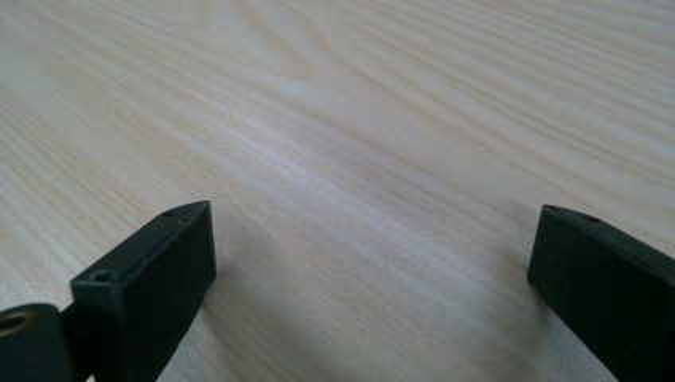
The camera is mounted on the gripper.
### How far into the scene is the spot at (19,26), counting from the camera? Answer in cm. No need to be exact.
approx. 15 centimetres

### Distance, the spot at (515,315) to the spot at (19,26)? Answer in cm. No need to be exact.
approx. 22 centimetres

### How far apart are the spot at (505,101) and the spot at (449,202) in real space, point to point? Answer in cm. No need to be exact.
approx. 5 centimetres

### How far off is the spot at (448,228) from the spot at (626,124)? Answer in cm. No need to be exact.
approx. 8 centimetres

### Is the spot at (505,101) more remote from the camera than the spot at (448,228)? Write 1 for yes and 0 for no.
1

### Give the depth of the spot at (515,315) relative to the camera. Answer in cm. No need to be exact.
approx. 9 centimetres

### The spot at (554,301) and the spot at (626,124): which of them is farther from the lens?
the spot at (626,124)

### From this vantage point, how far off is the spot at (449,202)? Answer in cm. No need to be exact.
approx. 11 centimetres

